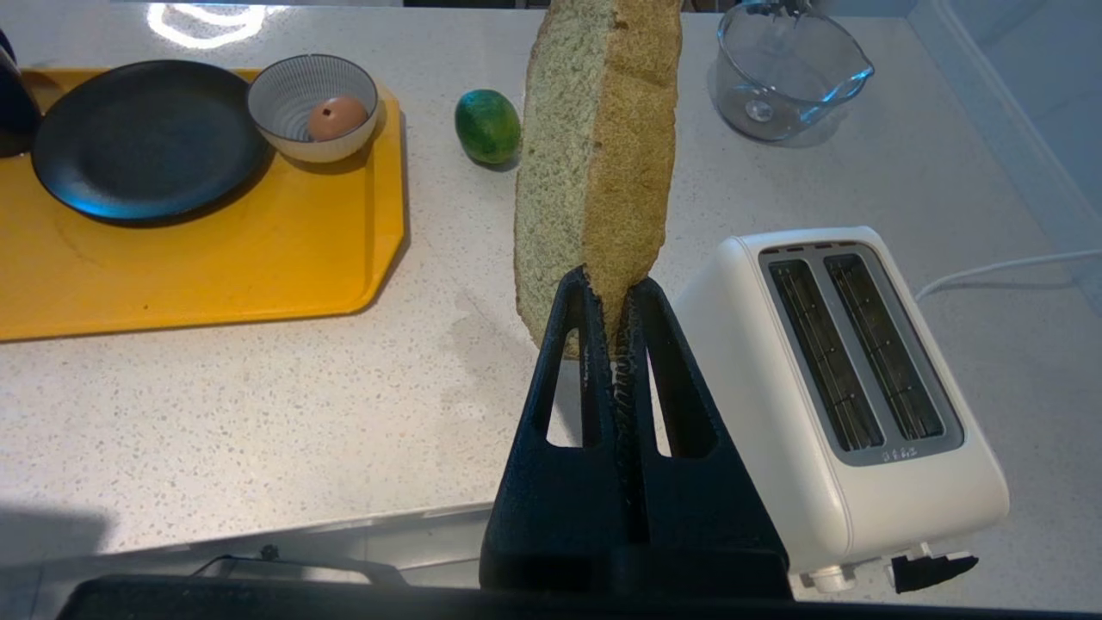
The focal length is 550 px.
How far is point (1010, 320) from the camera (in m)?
0.603
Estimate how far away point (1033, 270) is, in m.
0.641
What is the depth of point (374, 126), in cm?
54.3
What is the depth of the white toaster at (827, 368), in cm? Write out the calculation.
Real size ≈ 21.2 cm
Opposite edges: (767, 233), (908, 549)
Size in pixels = √((908 − 767)² + (549 − 233)²) = 346 px
Depth = focal length × real size ÷ size in pixels = 550 × 21.2 ÷ 346 = 33.7 cm
